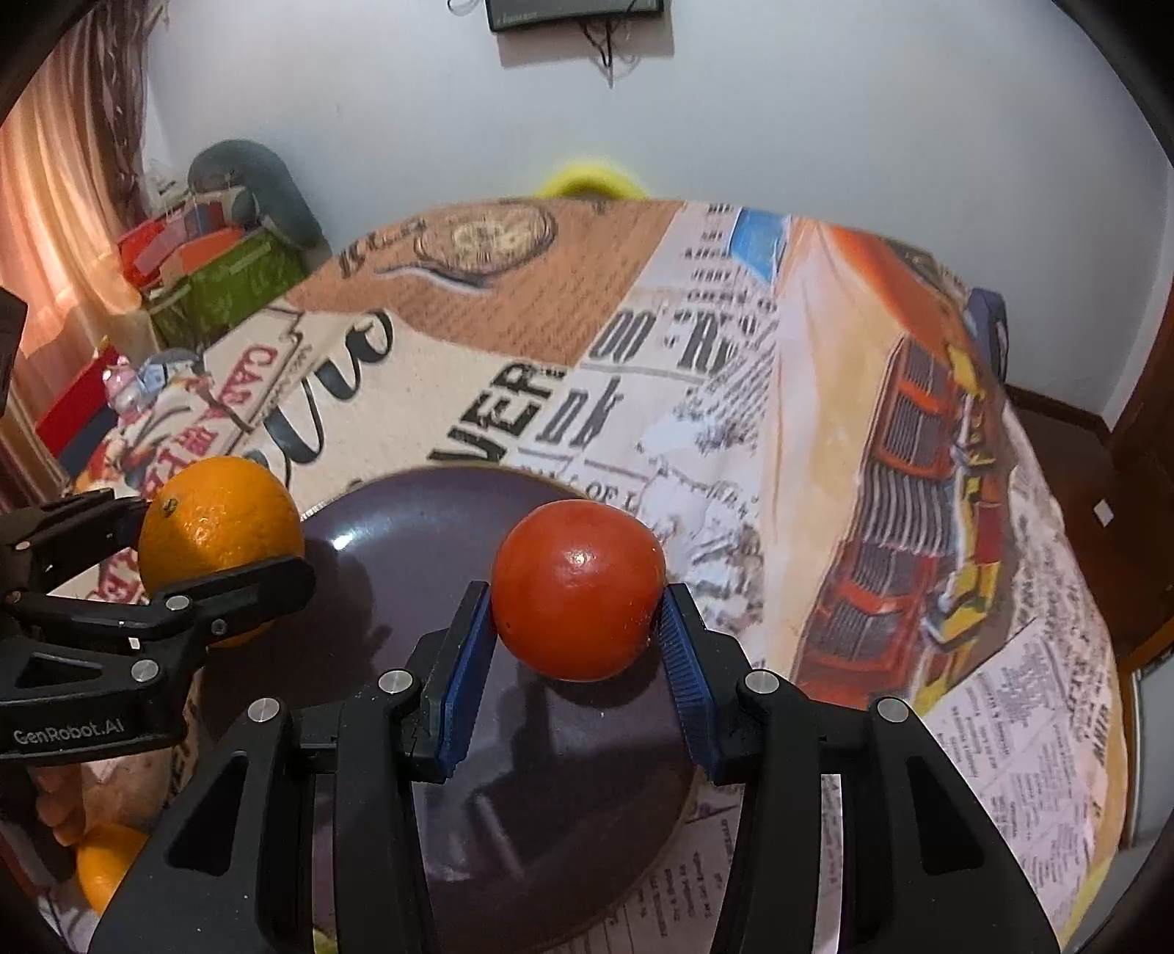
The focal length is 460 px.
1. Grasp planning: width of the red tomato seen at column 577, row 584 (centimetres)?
4.1 cm
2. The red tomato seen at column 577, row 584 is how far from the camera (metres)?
0.099 m
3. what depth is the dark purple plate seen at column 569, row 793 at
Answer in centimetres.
11.7 cm
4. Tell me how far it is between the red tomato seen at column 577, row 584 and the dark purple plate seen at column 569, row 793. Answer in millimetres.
75 mm
